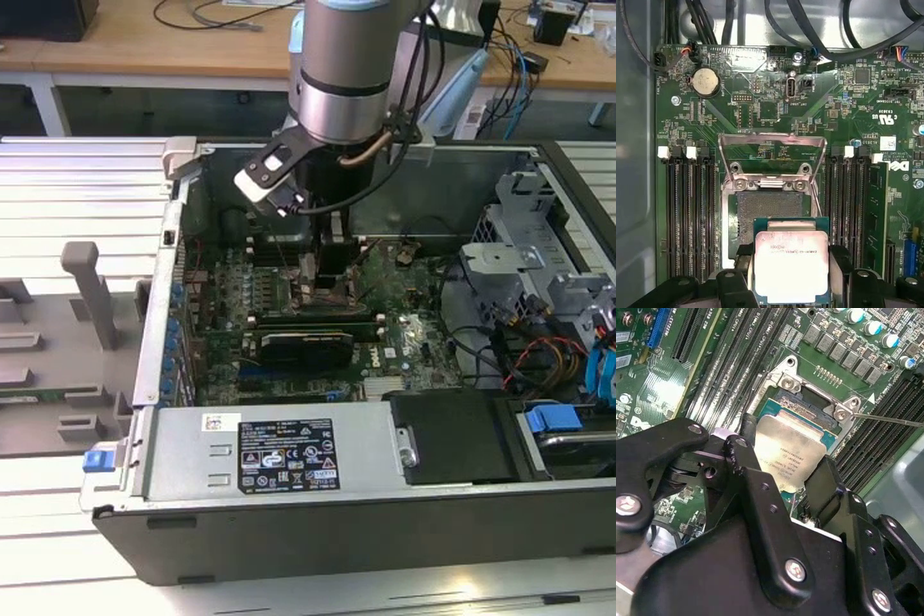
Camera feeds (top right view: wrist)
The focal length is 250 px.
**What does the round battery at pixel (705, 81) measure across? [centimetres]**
Around 2.0 centimetres across.

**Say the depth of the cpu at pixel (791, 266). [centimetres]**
Roughly 14.3 centimetres.

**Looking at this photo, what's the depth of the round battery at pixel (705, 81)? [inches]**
The depth is 7.6 inches.

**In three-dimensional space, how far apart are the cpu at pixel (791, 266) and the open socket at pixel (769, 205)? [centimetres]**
Roughly 6.3 centimetres in a straight line.

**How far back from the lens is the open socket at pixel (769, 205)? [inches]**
It's about 7.8 inches away.

